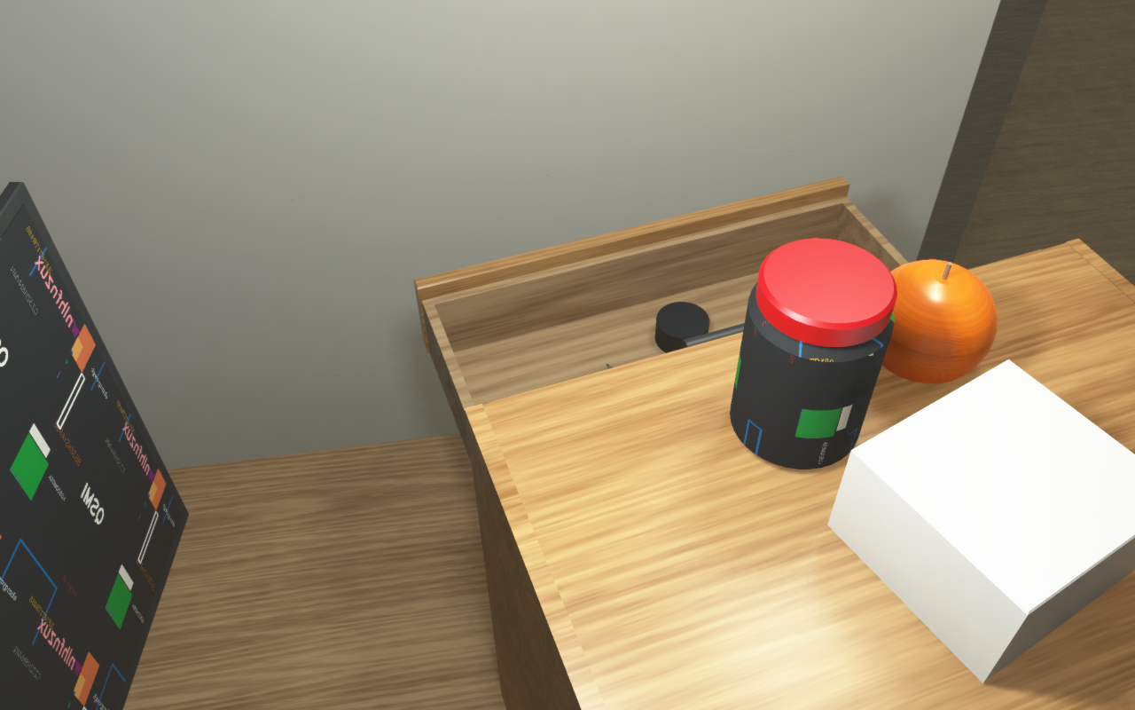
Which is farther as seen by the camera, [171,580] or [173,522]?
[171,580]

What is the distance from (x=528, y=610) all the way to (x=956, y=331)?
0.862ft

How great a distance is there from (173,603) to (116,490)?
24.3 cm

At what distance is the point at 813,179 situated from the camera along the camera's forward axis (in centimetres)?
120.1

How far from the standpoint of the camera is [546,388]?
545 mm

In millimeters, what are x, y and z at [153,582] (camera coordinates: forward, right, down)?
(700, -298, 164)

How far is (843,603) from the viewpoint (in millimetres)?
450

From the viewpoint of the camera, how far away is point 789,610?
447mm

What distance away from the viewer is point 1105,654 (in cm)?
43.1

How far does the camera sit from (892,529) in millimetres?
433

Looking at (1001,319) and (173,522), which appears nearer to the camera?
(1001,319)

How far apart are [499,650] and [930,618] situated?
0.356 meters

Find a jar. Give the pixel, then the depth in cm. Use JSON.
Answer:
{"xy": [811, 351], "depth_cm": 44.0}

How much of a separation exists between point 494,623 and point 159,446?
0.851 meters

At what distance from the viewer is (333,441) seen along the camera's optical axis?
1.409 meters

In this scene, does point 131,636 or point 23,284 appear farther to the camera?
point 131,636

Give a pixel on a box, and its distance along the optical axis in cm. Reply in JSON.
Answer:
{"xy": [991, 515], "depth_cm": 41.1}

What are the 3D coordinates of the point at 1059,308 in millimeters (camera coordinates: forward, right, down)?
(586, 297, -28)

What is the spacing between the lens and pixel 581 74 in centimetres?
104.8
